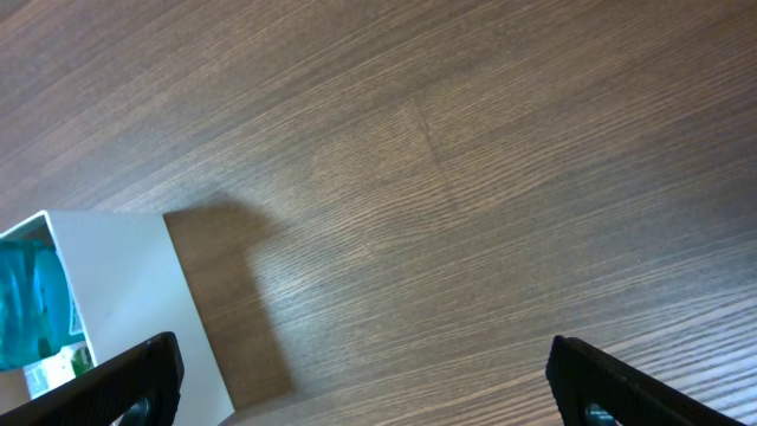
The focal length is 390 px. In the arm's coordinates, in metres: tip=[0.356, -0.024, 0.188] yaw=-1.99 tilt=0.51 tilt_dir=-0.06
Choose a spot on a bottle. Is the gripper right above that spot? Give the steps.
Bottle: pixel (40, 327)
Going straight down, the gripper lands at: (429, 270)
Offset right in the picture ≈ -0.226 m
Offset up in the picture ≈ -0.028 m
Picture right, in the arm's axes = (cos(yaw), sin(yaw)) = (cos(-1.99), sin(-1.99)) = (-0.407, -0.913)
Picture up, in the arm's axes = (-sin(yaw), cos(yaw)) = (0.913, -0.407)
Move = offset right × picture right + offset up × picture up = -0.226 × (-0.407, -0.913) + (-0.028) × (0.913, -0.407) = (0.066, 0.218) m
Target = tip + move = (0.356, -0.024) + (0.066, 0.218) = (0.422, 0.194) m
Length of the move = √(0.066² + 0.218²) = 0.228 m
Lined up (within 0.02 m)? 0.228 ≥ 0.02, so no
